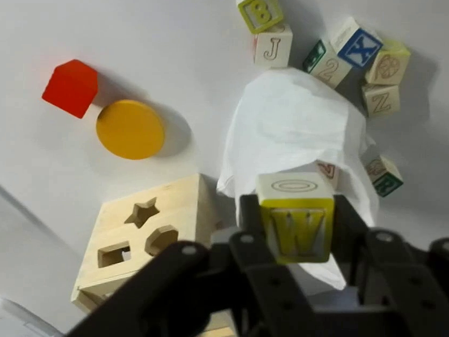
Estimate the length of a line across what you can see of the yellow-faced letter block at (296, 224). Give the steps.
True size ~ 4.1 cm
Edge pixels: (294, 171), (298, 263)
Size in pixels = sqrt((298 - 294)**2 + (263 - 171)**2) = 92 px
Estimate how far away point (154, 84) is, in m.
0.40
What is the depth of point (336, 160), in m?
0.25
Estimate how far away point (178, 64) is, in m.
0.39
